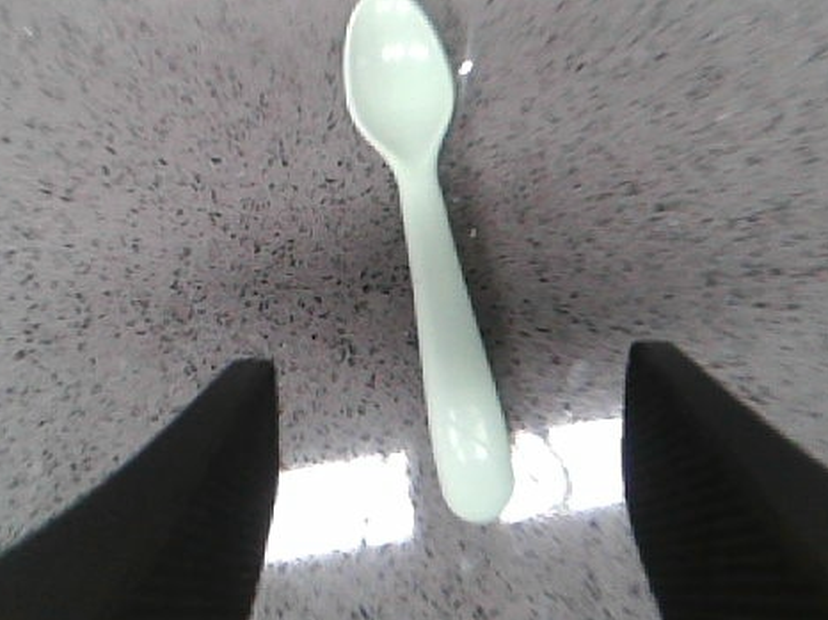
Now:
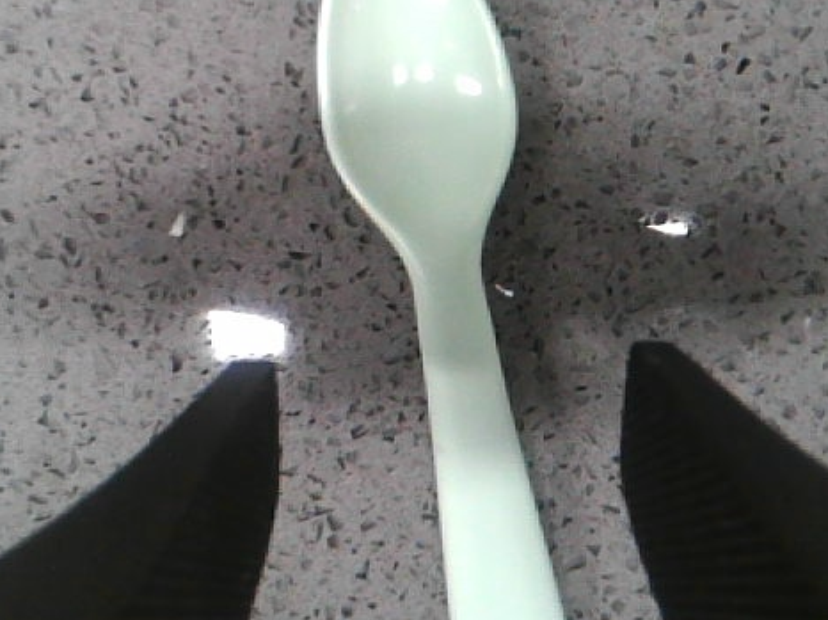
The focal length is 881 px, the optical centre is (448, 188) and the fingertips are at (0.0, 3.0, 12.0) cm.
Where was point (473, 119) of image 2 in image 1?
[428, 72]
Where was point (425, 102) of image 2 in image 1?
[400, 62]
